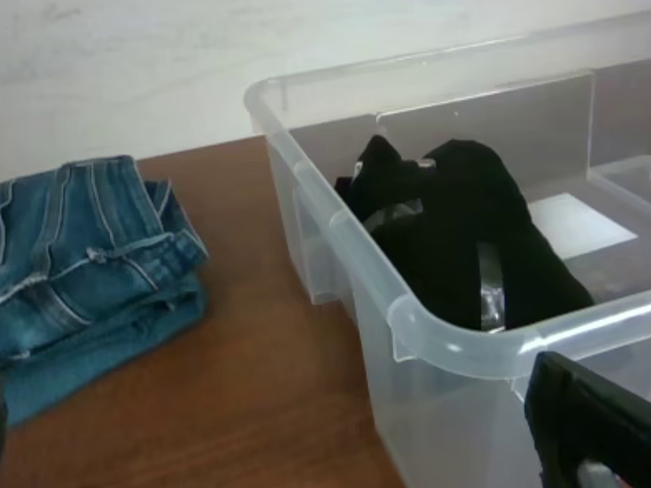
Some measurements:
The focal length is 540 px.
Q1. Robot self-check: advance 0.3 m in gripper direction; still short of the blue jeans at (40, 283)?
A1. nope

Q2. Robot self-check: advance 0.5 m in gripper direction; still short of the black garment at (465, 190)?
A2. nope

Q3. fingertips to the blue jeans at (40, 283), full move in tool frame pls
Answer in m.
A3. 0.132 m to the left, 0.112 m down and 0.185 m forward

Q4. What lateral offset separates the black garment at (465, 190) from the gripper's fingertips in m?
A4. 0.125 m to the right

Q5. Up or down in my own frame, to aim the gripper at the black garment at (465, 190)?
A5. down

